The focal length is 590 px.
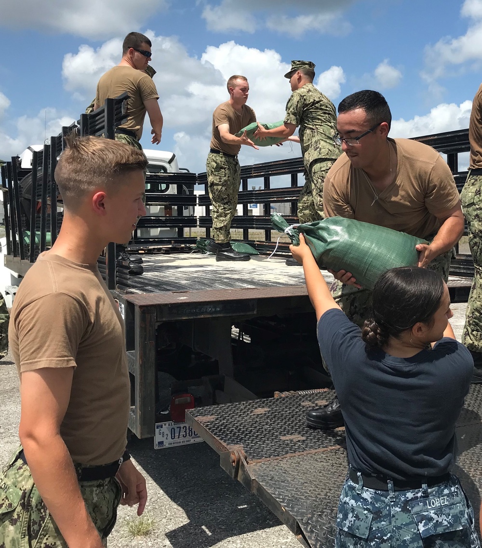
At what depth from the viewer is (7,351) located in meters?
6.30

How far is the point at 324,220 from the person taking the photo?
8.34ft

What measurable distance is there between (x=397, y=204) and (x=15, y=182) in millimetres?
5014

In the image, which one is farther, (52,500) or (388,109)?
(388,109)

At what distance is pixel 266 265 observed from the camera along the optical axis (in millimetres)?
5203

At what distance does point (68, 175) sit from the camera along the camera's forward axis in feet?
4.66

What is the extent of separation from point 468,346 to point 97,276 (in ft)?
8.67

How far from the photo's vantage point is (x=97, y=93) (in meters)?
5.10

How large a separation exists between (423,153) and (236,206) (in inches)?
152

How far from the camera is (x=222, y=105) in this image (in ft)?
19.8

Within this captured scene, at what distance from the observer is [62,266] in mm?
1348

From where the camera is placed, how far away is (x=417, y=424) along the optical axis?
5.04ft

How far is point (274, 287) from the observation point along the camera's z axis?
11.9ft

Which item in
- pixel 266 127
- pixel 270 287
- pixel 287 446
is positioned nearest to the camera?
pixel 287 446

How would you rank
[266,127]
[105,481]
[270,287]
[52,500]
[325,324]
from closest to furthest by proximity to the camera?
[52,500]
[105,481]
[325,324]
[270,287]
[266,127]

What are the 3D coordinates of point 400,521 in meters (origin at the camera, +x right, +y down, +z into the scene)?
(0.41, 0.63, 1.51)

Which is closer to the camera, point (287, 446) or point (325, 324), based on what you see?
point (325, 324)

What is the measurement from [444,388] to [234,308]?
5.87 ft

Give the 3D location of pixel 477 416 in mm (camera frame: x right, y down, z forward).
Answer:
(1107, 668, 2764)

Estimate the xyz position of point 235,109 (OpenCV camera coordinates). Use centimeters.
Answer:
(-6, -169, 606)

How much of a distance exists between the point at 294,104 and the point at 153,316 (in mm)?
2963

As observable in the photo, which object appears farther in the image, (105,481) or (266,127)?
(266,127)

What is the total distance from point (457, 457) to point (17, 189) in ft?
18.3
